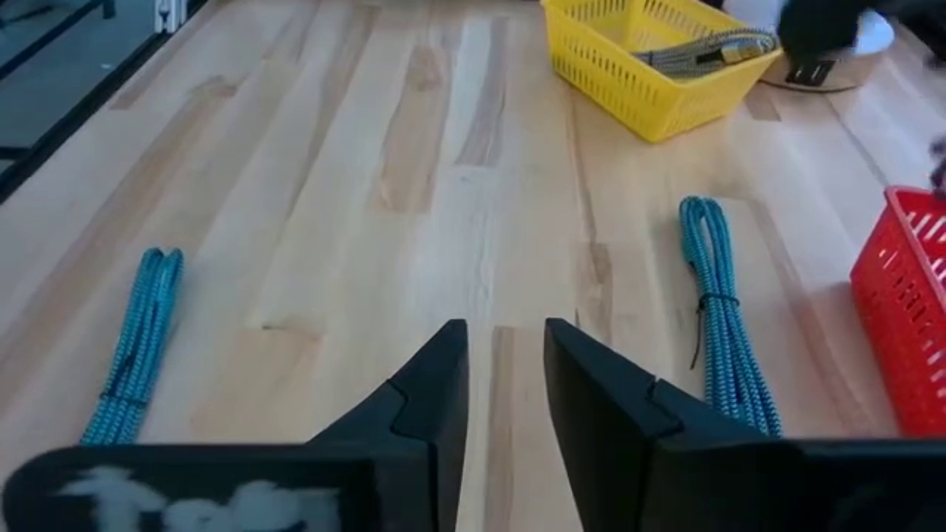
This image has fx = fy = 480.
<question>Can you tell whether the yellow basket at 593,43 is farther from the camera or closer to it than the red basket at 897,274?</question>
<answer>farther</answer>
<question>Gripper to the right of the red basket at 897,274?</question>
<answer>no</answer>
<question>Tell me whether the red basket at 897,274 is left or right of the yellow basket at 593,43 in the image.</question>
<answer>right</answer>
